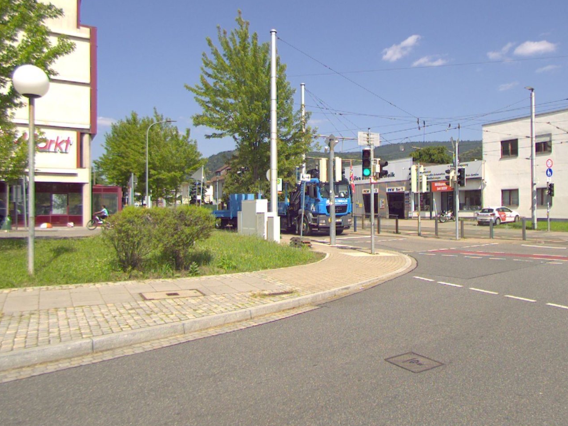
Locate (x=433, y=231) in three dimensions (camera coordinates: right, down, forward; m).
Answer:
(7.91, 0.95, 23.01)

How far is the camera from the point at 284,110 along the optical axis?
24107 millimetres

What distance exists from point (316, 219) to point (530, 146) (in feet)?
59.9

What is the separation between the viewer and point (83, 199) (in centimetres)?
3558

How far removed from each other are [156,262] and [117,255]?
747 mm

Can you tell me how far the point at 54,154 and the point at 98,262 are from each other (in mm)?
30320

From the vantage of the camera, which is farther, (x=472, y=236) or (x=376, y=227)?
(x=376, y=227)

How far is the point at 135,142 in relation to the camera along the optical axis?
47.0 meters

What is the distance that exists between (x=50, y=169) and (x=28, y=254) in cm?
2866

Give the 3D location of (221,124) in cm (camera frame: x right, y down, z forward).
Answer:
(-342, -468, 2409)

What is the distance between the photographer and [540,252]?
45.5 ft

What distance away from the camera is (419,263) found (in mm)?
10709

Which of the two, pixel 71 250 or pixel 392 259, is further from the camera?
pixel 392 259

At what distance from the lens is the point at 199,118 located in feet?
76.2

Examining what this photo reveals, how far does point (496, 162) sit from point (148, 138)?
32.4m

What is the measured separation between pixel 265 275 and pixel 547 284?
17.7 feet

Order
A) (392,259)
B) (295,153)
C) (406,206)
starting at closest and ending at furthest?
(392,259) < (295,153) < (406,206)

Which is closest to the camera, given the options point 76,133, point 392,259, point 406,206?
point 392,259

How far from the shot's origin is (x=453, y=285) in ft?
26.2

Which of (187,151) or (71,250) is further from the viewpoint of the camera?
(187,151)

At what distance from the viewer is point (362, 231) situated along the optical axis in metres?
23.8

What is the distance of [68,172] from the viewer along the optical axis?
34.9 m

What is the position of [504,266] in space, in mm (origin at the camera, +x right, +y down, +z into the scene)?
(5450, 1270, 10705)
